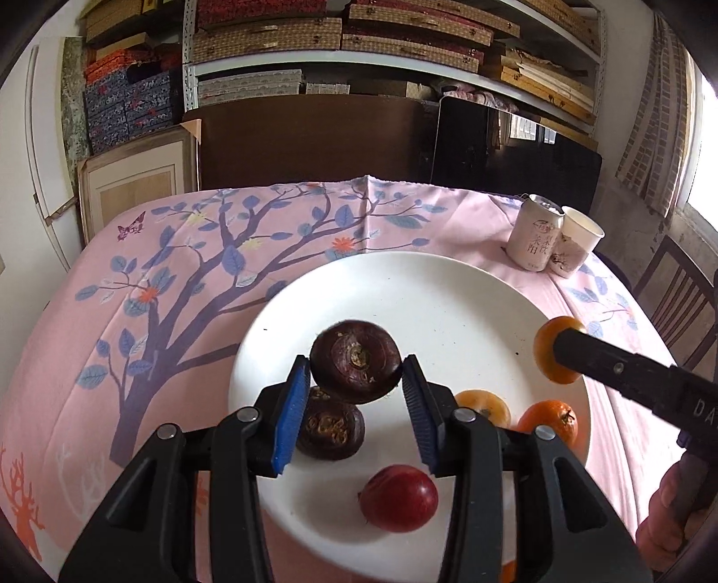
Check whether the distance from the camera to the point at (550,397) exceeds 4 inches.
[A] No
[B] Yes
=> B
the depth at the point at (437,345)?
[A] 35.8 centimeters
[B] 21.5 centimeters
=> B
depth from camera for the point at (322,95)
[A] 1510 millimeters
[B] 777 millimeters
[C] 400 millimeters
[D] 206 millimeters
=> B
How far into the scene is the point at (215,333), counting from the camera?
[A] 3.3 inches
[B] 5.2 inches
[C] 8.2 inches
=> C
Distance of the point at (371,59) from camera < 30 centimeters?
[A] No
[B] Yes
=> A
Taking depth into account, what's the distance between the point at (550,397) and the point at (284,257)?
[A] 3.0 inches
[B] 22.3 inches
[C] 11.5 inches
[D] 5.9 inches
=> C
